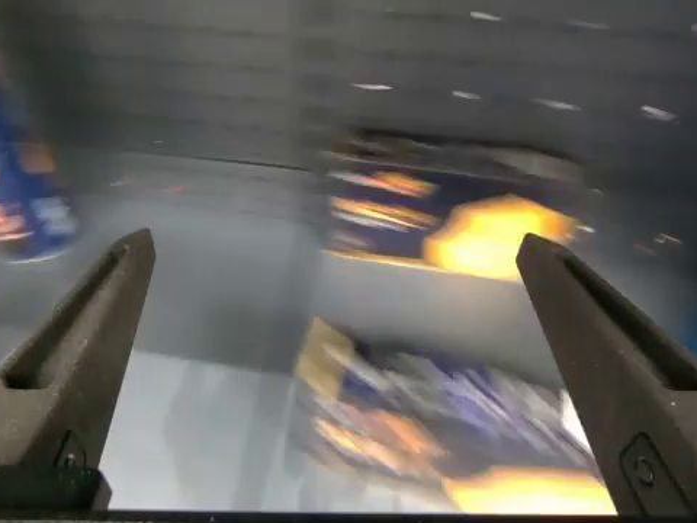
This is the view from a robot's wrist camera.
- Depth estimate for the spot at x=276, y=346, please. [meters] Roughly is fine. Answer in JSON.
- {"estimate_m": 0.38}
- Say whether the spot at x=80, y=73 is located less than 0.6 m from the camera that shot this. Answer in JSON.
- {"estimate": true}
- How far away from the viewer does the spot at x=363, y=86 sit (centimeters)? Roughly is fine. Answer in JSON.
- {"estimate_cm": 36}
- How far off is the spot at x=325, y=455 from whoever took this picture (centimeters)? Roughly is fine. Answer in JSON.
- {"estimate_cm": 32}
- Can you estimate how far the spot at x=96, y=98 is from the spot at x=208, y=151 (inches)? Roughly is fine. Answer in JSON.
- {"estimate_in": 4}
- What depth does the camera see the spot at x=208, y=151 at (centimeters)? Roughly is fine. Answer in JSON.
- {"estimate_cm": 41}
